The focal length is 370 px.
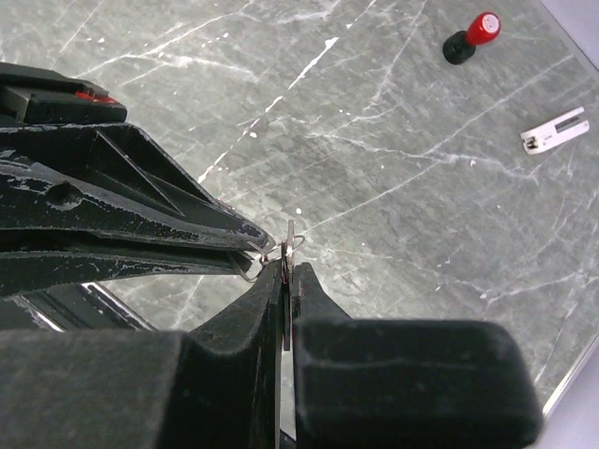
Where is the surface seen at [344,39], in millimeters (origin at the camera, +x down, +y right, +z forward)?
(-245, 52, 491)

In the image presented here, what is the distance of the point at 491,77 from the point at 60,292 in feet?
2.10

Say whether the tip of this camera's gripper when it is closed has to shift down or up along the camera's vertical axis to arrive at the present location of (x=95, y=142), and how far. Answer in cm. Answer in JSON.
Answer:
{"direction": "up", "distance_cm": 4.7}

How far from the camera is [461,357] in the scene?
0.03 metres

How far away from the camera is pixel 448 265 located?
1.713 ft

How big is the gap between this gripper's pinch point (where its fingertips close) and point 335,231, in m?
0.34

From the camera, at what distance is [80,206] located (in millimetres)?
111

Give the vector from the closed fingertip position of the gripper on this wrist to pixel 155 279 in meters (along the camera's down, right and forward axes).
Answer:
(0.052, -0.177, 0.289)

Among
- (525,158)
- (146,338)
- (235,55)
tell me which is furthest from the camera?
(525,158)

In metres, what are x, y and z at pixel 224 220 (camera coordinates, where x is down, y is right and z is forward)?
(-0.001, -0.035, 0.155)

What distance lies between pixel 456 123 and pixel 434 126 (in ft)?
0.12

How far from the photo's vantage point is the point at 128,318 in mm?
431

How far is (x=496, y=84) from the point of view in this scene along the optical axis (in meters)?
0.54

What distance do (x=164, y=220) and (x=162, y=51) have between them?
39.3cm

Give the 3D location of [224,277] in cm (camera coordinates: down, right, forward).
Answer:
(6.9, -10.2, 45.6)

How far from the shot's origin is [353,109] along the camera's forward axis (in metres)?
0.49

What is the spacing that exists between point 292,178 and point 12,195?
0.39 meters

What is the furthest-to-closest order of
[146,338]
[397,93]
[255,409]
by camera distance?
[397,93] → [255,409] → [146,338]

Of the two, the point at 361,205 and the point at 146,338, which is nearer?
the point at 146,338

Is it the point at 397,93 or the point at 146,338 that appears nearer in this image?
the point at 146,338

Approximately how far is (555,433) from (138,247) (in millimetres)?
701

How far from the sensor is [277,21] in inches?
18.60

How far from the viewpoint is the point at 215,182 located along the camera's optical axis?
45.5 cm

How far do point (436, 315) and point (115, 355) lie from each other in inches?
21.20

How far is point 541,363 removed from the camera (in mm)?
555

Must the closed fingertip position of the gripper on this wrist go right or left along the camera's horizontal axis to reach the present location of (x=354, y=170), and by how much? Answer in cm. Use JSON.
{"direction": "right", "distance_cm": 6.7}

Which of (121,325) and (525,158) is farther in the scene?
(525,158)
